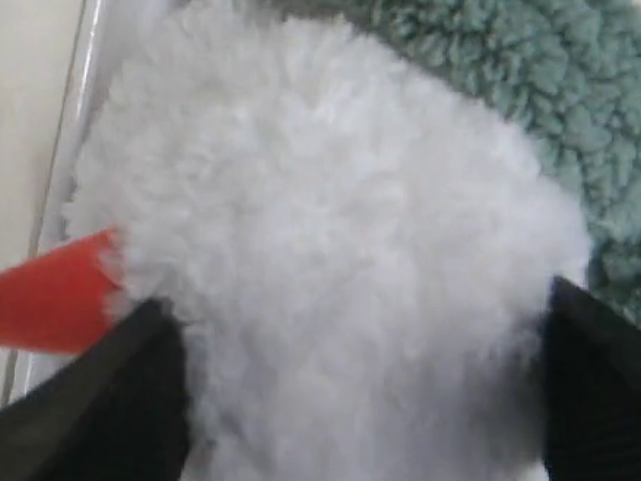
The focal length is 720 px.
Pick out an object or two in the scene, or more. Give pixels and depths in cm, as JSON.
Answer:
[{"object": "white head ball", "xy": [332, 287], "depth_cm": 10.8}, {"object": "scarf", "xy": [565, 66], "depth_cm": 11.1}]

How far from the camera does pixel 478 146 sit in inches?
4.42

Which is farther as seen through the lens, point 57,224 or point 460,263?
point 57,224

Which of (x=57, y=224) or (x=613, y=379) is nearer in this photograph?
(x=613, y=379)

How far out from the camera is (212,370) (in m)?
0.112

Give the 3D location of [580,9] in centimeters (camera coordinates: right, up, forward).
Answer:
(4.1, 3.6, 11.0)

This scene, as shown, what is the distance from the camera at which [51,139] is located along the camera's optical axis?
248 mm

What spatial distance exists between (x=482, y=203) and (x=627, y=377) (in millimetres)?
35

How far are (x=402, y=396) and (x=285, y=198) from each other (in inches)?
1.34

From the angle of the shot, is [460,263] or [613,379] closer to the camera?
[613,379]

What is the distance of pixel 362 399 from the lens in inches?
4.27

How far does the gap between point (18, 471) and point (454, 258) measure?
0.065 metres

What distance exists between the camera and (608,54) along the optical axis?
0.112 metres

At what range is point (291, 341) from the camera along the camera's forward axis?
108 mm

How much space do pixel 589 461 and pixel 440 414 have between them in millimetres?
22

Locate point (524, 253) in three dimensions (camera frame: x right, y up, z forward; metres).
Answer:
(0.032, -0.002, 0.112)

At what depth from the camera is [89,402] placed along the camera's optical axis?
84mm

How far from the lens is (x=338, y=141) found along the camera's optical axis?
11.1 centimetres
